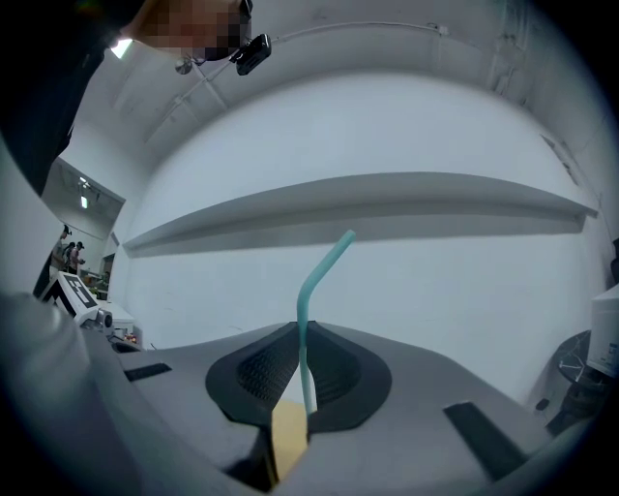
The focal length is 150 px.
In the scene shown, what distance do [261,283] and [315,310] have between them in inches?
9.24

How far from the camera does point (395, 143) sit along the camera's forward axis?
40.3 centimetres

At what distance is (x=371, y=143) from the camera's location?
42.6 centimetres

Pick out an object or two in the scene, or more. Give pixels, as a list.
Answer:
- straw [308, 290]

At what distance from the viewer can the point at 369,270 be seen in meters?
0.453

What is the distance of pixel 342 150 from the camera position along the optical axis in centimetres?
44.6

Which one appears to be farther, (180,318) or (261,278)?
(180,318)

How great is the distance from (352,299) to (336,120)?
0.734 m

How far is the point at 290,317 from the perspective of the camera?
0.475 m

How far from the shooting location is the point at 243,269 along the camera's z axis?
59.0 cm

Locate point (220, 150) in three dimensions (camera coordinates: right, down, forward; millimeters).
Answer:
(-558, -609, 730)

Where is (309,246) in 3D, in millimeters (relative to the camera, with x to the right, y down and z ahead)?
(2, -6, 540)

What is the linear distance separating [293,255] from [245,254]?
0.232 meters

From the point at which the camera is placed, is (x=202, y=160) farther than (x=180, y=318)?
Yes

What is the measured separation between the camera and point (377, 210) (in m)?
0.510

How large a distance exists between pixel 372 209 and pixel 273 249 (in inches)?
16.45

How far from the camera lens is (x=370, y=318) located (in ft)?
1.335

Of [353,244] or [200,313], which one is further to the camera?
[200,313]
